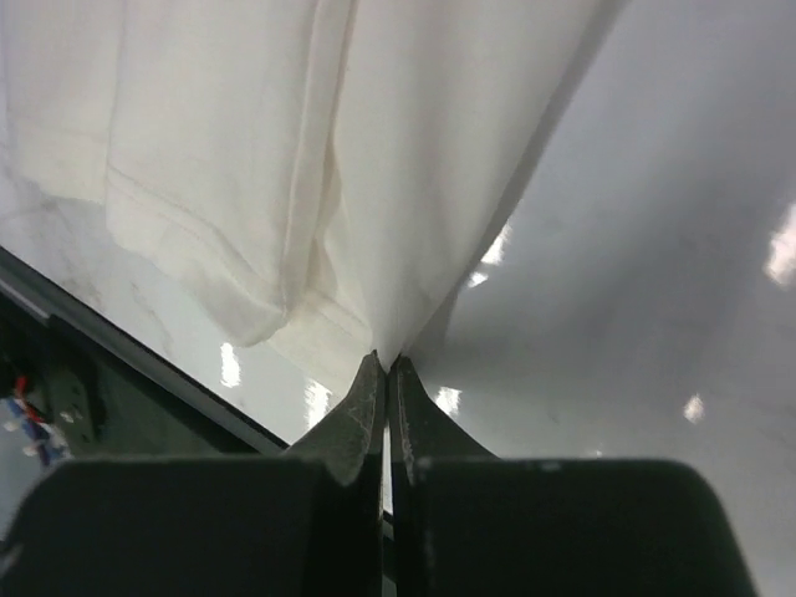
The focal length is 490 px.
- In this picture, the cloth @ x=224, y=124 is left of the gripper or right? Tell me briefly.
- Compared with the jaws, the cloth @ x=224, y=124 is off to the left.
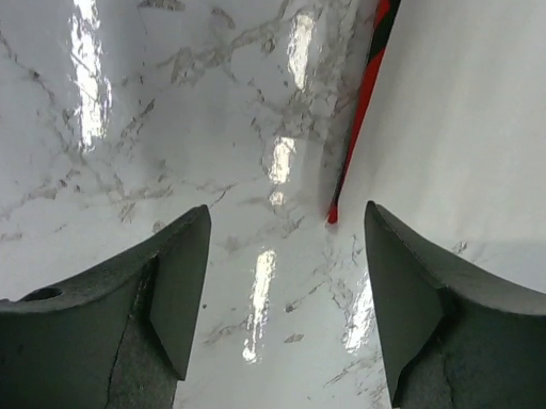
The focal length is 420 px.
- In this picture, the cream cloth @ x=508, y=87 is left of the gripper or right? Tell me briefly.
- Compared with the jaws, the cream cloth @ x=508, y=87 is off to the right.
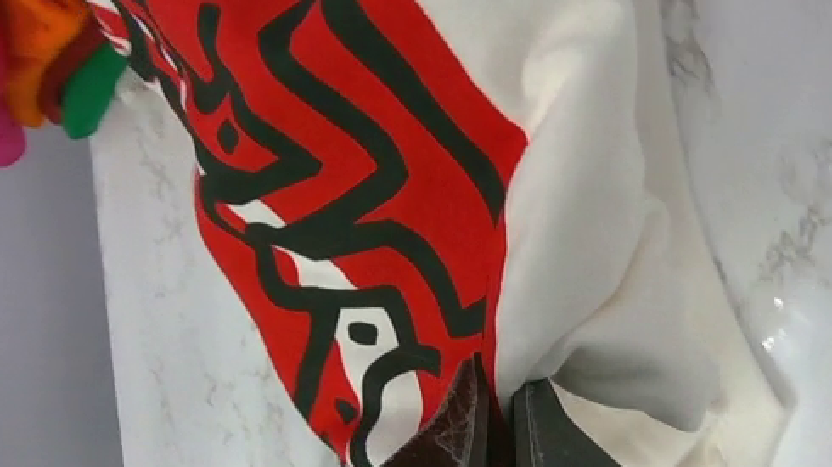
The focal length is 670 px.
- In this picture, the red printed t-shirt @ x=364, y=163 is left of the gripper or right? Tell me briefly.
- Compared with the jaws, the red printed t-shirt @ x=364, y=163 is off to the left.
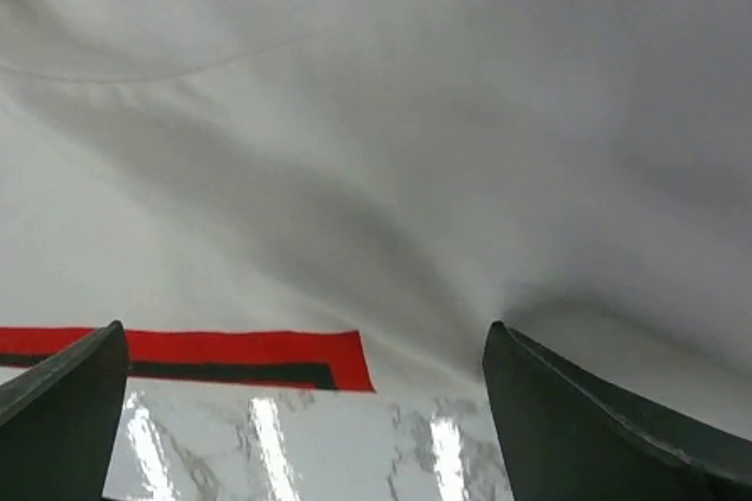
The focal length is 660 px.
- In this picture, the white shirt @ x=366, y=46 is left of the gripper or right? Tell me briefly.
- Compared with the jaws, the white shirt @ x=366, y=46 is off to the right.
